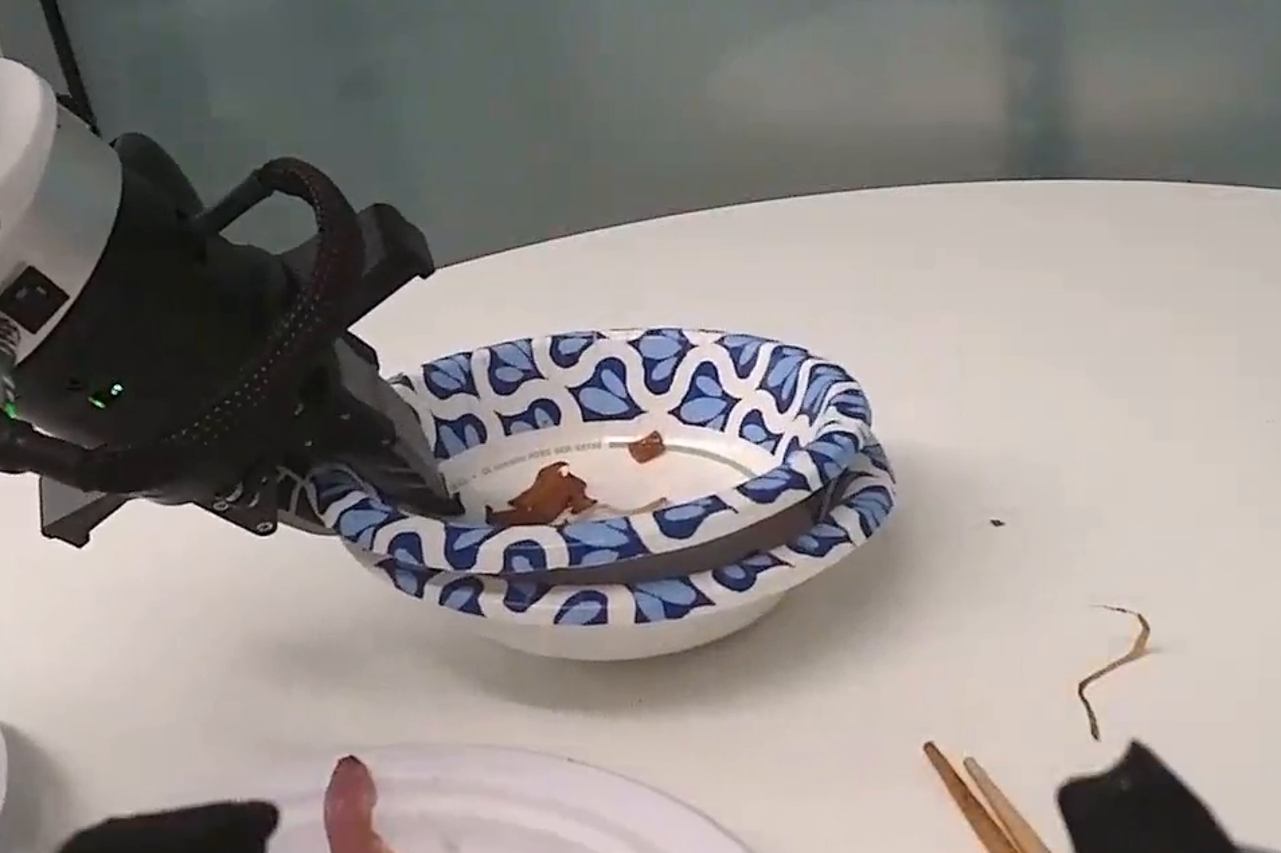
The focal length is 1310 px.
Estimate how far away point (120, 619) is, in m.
0.498
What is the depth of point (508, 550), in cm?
36.5
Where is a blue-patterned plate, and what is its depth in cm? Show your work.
Location: (635, 585)
Edge pixels: (335, 535), (880, 449)
Size in pixels = √((880 - 335)² + (535 - 449)²) = 552 px
Physical size ≈ 16.6 cm
Distance from the camera = focal length · physical size / size in pixels = 1310 · 16.6 / 552 = 39.4 cm
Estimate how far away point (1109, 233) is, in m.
0.679
